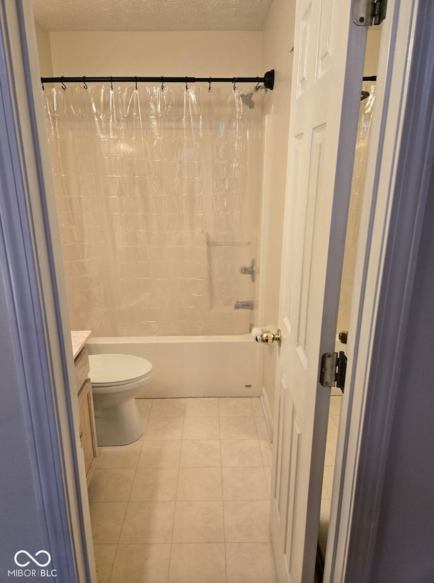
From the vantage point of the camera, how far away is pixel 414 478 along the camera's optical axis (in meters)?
0.95

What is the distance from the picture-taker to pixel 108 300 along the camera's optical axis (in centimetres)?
310

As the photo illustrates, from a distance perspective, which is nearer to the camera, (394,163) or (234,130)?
(394,163)

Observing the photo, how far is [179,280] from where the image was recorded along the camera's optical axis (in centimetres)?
307

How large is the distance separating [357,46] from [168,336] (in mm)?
2472

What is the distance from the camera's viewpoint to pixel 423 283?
805 millimetres

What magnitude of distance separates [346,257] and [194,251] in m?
1.58

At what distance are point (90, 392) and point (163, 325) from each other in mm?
1246

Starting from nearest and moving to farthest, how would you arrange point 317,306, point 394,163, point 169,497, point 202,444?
1. point 394,163
2. point 317,306
3. point 169,497
4. point 202,444

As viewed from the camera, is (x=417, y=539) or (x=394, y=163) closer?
(x=394, y=163)

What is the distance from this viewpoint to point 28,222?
2.51 ft

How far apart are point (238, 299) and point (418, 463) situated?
87.0 inches

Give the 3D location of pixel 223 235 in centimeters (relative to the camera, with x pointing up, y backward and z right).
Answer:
(42, -297, 5)

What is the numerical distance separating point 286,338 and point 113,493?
4.26 feet

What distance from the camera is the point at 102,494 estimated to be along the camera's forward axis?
1998mm

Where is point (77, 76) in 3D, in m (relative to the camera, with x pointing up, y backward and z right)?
(1.61, -2.98, -1.04)

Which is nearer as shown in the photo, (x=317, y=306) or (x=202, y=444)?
(x=317, y=306)

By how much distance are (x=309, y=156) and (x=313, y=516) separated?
101cm

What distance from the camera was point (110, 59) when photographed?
2.93 m

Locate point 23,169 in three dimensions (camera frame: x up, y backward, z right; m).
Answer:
(0.23, -0.74, -0.36)

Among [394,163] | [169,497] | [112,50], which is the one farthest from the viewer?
[112,50]

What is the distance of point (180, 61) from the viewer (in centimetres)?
294

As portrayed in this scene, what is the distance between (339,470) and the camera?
98cm
